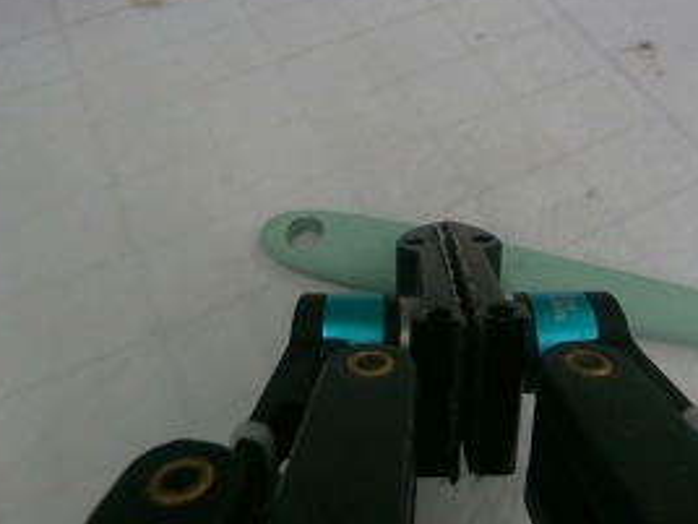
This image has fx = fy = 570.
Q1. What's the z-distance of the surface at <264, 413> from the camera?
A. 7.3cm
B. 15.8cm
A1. A

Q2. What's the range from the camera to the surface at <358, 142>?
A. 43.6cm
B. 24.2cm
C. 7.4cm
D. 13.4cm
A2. D

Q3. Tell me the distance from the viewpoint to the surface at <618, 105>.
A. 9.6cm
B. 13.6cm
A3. B

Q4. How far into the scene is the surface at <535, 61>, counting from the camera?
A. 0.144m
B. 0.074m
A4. A

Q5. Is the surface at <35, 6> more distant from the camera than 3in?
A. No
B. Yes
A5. B

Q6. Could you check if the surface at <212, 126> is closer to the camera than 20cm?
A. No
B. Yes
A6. B

